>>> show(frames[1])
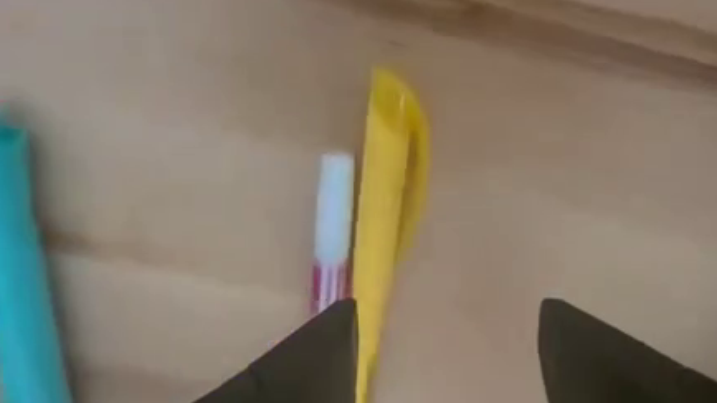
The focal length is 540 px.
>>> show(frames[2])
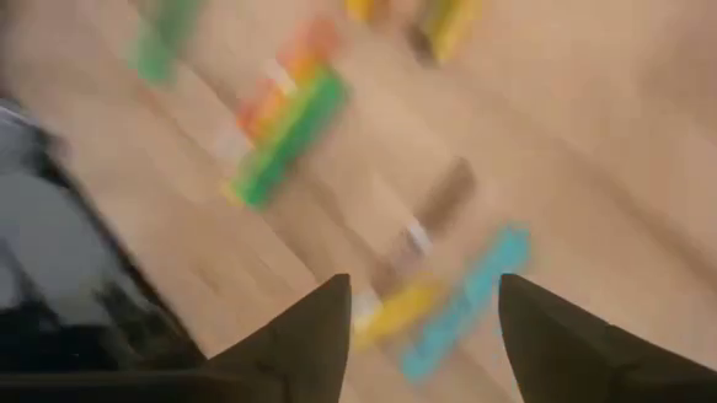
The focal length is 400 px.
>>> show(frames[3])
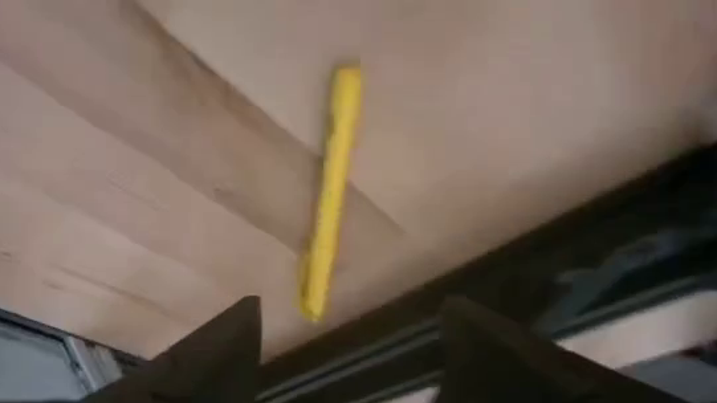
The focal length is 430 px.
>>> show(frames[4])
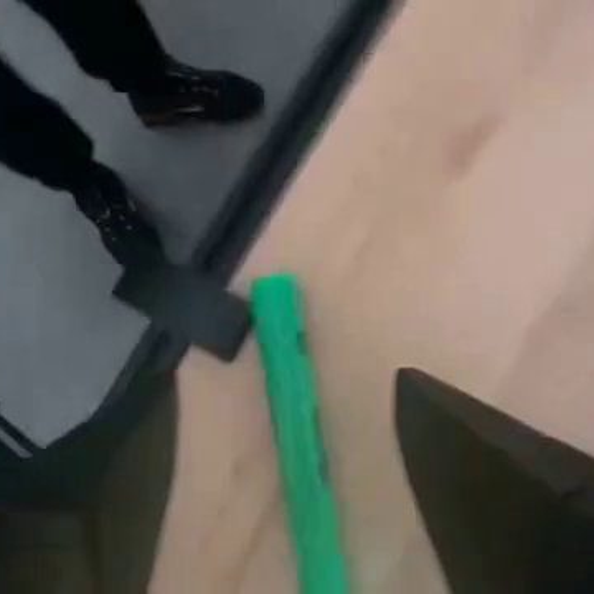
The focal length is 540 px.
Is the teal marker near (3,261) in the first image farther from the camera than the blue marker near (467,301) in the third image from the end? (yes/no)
No.

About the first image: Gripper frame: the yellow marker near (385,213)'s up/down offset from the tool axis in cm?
Up by 1.1 cm.

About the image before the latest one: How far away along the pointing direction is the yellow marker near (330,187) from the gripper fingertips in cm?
6.2 cm.

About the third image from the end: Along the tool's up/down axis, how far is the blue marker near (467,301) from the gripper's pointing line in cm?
Down by 8.3 cm.

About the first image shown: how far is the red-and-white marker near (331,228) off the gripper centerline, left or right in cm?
Left by 3.0 cm.

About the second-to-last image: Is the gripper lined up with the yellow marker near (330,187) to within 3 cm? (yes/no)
Yes.

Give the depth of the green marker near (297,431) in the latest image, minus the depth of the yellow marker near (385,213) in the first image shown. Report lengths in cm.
4.3 cm.

